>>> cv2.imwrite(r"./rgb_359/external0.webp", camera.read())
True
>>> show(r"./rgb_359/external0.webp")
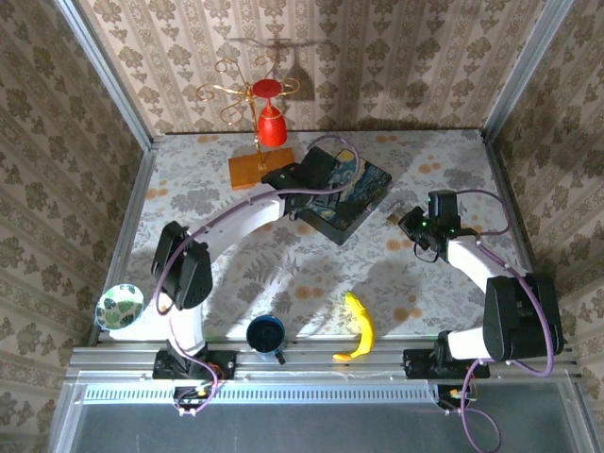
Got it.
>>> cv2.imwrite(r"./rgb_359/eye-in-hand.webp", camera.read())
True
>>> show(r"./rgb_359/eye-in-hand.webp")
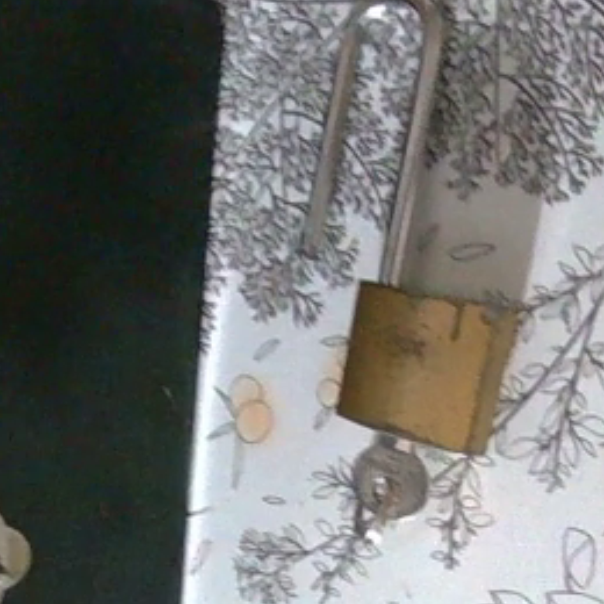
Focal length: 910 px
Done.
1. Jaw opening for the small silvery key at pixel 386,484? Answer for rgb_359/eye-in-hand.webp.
0.017 m
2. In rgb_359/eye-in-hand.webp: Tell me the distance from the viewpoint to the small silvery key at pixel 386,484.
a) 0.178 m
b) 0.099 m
a)
